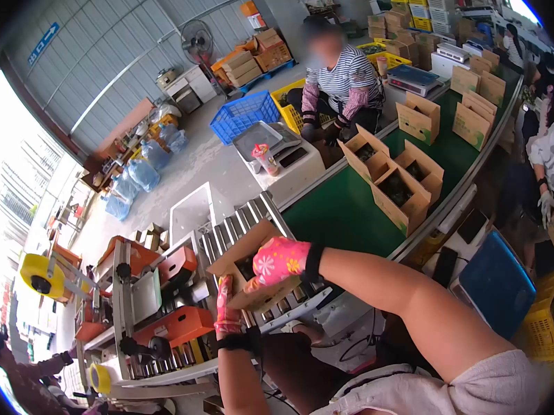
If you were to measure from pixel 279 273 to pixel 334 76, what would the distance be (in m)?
1.203

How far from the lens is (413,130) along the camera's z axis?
0.819 m

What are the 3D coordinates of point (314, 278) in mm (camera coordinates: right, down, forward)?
(57, 109, 313)

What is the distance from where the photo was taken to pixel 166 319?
551mm

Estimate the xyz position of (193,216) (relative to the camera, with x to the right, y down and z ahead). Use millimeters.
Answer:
(-652, 64, 1571)

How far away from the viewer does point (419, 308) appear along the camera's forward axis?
0.210 metres

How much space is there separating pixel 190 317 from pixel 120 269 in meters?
0.315

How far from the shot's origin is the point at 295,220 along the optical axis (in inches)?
35.80

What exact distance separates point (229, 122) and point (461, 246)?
2425mm

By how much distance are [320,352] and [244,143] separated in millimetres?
1303

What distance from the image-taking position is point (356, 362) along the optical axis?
782mm

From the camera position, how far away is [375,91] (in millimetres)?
1147

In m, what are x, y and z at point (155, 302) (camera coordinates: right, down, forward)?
(-0.380, 0.291, 0.536)

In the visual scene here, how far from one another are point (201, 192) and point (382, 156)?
128.5cm

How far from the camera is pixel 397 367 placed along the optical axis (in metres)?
0.309

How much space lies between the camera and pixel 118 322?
0.454 meters

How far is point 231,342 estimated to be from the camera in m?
0.405
